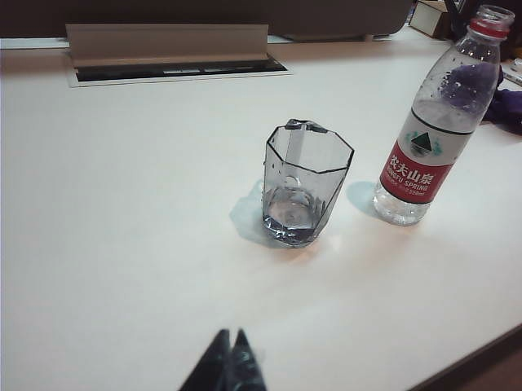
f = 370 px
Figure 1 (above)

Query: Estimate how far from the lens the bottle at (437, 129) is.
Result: 0.351 meters
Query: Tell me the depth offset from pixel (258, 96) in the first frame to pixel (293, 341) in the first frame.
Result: -0.331 meters
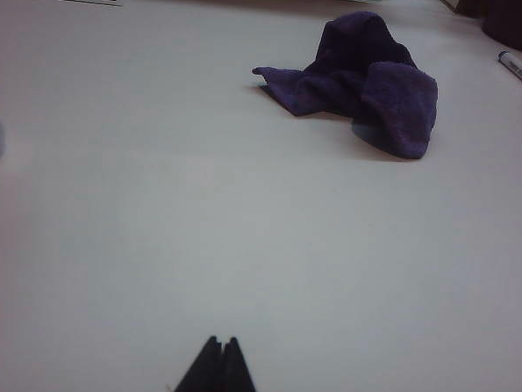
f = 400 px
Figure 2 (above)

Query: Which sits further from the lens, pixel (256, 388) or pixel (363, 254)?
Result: Pixel (363, 254)
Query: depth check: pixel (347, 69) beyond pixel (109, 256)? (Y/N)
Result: Y
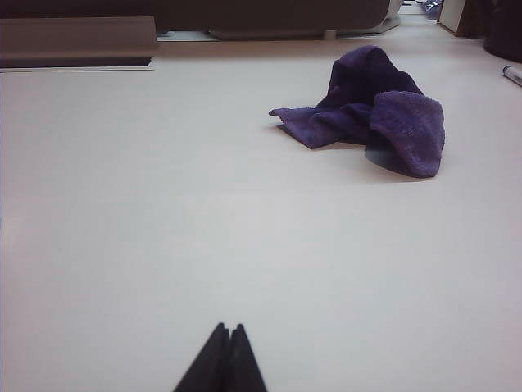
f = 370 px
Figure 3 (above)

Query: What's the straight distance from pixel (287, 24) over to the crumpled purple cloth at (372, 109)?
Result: 0.391 meters
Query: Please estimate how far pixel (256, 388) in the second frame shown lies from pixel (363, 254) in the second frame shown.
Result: 0.117 meters
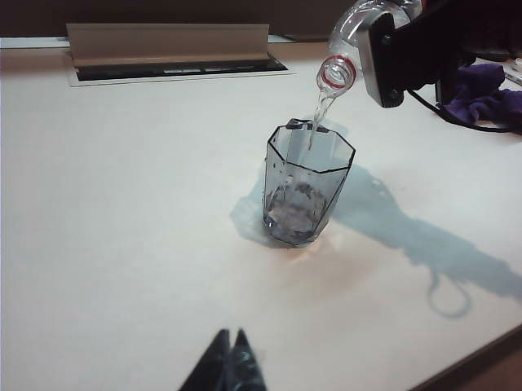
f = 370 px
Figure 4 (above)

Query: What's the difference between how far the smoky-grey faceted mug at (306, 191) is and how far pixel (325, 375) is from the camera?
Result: 0.047 meters
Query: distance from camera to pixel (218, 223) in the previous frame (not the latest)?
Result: 0.307 meters
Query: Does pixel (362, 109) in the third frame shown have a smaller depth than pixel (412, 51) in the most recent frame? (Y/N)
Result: N
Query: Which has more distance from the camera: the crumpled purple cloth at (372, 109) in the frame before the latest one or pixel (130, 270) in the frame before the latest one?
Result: The crumpled purple cloth at (372, 109) in the frame before the latest one
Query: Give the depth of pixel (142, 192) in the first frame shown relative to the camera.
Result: 0.410 meters
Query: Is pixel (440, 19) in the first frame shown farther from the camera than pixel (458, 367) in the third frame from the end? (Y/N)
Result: Y
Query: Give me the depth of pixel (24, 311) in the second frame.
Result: 0.212 meters
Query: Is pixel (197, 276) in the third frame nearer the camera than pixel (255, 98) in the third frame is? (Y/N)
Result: Y
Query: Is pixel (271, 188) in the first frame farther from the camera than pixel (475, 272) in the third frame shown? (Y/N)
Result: Y
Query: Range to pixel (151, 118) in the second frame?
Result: 0.360 meters
